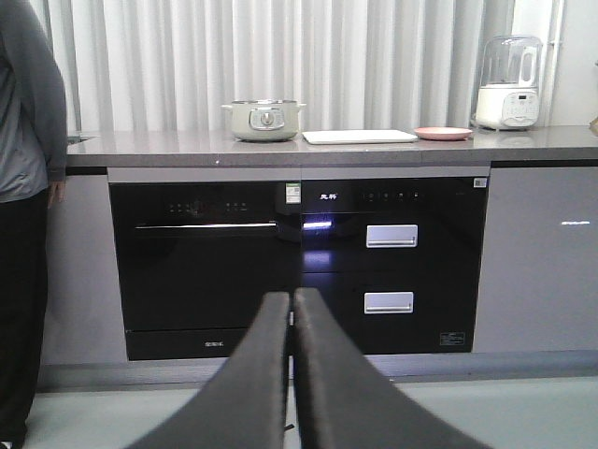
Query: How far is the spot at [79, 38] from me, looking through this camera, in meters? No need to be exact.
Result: Depth: 1.92 meters.
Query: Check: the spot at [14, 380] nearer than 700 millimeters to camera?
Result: no
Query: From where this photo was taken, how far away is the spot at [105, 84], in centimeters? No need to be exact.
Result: About 201 centimeters from the camera.
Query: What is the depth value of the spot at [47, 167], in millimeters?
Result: Around 1286 millimeters.
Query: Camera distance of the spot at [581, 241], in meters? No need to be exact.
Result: 1.53 meters or so.
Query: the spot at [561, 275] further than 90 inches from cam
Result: no
